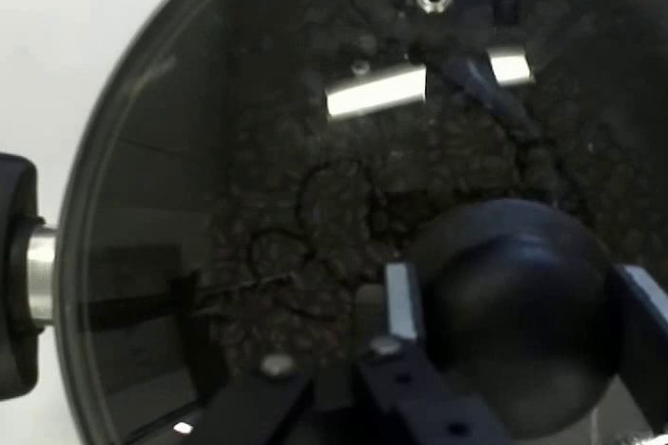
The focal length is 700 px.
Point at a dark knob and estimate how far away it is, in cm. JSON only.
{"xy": [515, 336], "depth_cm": 15.7}
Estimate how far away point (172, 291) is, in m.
0.229
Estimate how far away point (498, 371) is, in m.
0.157
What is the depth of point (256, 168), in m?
0.223
